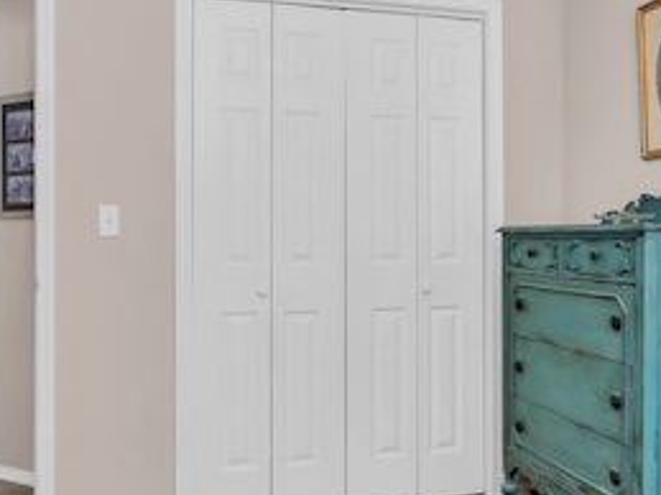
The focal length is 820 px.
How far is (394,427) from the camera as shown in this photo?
3.39m

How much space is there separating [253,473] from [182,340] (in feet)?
2.00

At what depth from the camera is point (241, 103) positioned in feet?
10.4

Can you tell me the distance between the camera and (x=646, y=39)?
288 cm

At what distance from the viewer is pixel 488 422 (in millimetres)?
3454

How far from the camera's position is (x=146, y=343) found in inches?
121

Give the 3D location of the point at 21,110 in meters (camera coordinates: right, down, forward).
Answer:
(-1.44, -0.64, 3.88)

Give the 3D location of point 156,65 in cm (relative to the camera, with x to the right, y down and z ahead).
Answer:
(-64, -68, 305)

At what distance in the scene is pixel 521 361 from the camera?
9.61 ft

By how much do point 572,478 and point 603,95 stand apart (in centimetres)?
150

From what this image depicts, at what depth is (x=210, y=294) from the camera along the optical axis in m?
3.18

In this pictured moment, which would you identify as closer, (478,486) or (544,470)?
(544,470)

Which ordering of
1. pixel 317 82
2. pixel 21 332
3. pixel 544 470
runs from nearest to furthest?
pixel 544 470, pixel 317 82, pixel 21 332

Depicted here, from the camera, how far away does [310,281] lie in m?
3.28

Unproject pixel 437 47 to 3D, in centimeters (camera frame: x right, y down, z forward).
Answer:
(45, -84, 338)

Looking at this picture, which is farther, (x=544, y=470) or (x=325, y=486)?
(x=325, y=486)

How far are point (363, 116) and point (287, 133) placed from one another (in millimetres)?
328

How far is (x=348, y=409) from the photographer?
11.0 feet

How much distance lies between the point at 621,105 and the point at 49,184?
2.15 metres

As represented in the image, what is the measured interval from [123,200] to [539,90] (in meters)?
1.78

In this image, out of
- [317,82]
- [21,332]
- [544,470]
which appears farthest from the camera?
[21,332]

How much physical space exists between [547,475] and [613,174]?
3.86ft

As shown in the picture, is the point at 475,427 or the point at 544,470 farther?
the point at 475,427
